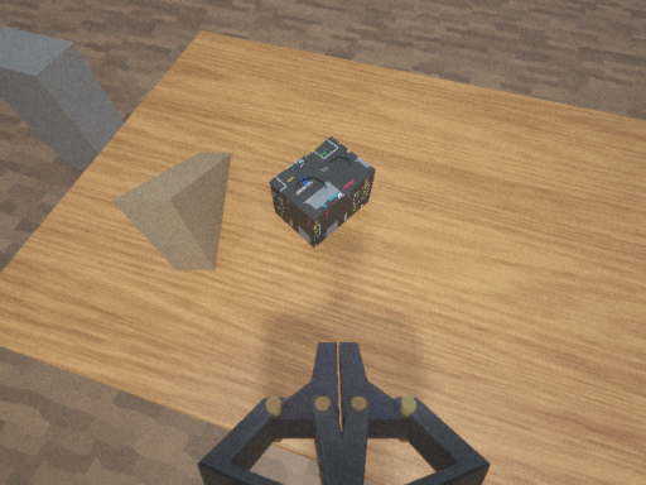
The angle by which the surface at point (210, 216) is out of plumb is 0°.
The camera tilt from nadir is 28°.
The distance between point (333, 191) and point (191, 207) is 137 mm.
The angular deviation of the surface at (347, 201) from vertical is 1°.
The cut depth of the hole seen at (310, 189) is 4 mm.
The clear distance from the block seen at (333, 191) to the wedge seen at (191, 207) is 61 mm.
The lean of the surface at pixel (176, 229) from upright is 0°.
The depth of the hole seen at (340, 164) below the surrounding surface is 3 mm.
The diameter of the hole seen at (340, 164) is 23 mm.
